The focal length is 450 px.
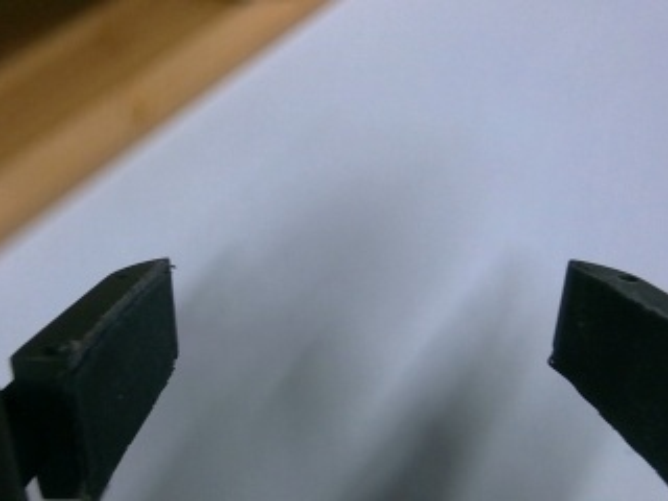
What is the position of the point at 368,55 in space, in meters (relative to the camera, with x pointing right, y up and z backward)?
(0.014, 0.081, -0.188)

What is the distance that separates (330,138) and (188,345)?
0.09 metres

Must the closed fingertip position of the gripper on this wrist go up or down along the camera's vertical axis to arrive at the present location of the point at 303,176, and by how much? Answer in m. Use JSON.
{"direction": "up", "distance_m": 0.034}

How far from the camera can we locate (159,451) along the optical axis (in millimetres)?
125

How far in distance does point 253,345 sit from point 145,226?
0.06 m

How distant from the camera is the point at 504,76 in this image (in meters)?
0.18

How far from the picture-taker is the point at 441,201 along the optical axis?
15.7 cm

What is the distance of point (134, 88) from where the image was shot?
6.85 inches

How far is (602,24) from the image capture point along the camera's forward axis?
0.19 meters

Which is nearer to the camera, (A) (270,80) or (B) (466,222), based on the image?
(B) (466,222)

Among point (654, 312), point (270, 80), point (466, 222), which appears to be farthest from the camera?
point (270, 80)

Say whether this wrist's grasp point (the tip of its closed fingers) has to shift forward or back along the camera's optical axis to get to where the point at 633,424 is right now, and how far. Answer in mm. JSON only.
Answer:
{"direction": "back", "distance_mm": 38}

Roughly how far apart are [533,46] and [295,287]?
0.14 m

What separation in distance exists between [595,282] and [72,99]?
189 mm

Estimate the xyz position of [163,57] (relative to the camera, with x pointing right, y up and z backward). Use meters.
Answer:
(-0.070, 0.079, -0.184)

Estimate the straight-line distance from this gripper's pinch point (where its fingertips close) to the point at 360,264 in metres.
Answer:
0.03

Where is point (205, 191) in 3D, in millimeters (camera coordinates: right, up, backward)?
(-46, 21, -161)

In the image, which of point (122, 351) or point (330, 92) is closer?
point (122, 351)

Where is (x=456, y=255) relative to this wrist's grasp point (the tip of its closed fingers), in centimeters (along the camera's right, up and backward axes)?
(3.2, 0.6, -3.4)

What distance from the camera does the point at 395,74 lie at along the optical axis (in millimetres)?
183

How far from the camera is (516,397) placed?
128mm

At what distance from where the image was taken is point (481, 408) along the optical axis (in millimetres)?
127

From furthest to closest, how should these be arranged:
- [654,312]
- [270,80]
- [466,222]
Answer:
[270,80] > [466,222] > [654,312]

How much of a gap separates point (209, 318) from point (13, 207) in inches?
3.13

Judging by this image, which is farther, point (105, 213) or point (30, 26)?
point (30, 26)

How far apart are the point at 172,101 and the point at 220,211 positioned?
51mm

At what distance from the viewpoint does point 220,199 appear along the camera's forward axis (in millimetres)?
160
